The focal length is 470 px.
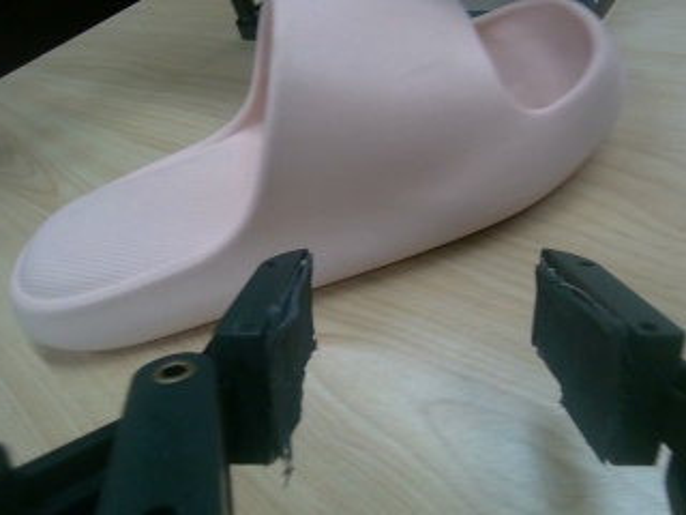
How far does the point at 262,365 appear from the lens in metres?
0.072

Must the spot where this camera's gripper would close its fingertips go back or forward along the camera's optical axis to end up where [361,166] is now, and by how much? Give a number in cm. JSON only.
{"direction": "forward", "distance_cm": 3.6}

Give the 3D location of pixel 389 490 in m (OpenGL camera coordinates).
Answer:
(0.012, -0.062, -0.123)

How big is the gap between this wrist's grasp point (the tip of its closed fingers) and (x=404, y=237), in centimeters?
5.1

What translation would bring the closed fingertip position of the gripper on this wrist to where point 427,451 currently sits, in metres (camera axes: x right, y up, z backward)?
(0.004, -0.047, -0.015)

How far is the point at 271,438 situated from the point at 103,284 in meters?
0.125

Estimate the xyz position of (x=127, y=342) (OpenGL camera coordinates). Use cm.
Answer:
(-8.0, -3.2, -18.2)

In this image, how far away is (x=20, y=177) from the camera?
0.327 metres

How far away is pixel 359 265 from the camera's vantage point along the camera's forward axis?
0.546 feet

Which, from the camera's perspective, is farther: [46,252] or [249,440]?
[46,252]

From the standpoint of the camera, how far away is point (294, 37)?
14.0 centimetres

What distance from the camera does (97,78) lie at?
419 millimetres

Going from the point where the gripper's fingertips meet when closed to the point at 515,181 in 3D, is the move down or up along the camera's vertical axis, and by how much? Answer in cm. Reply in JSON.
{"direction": "up", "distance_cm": 3.3}

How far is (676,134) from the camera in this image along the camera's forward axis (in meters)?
0.173

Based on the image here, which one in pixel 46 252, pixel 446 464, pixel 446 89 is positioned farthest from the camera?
pixel 46 252

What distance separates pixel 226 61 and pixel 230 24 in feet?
0.262

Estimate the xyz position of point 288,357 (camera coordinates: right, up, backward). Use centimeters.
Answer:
(-0.9, -1.7, -8.1)

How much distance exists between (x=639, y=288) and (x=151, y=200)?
18.4 centimetres

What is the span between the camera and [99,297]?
17.2 centimetres

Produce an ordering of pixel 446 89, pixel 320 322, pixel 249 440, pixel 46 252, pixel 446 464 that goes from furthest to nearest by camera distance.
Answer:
pixel 46 252, pixel 320 322, pixel 446 89, pixel 446 464, pixel 249 440

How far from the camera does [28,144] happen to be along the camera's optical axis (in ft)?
1.185

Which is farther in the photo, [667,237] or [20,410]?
[20,410]

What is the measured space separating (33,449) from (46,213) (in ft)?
0.516

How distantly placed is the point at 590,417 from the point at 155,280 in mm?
143

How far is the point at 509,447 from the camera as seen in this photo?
11.9 cm

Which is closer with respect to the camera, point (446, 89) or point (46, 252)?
point (446, 89)

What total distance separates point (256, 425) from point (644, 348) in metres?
0.060
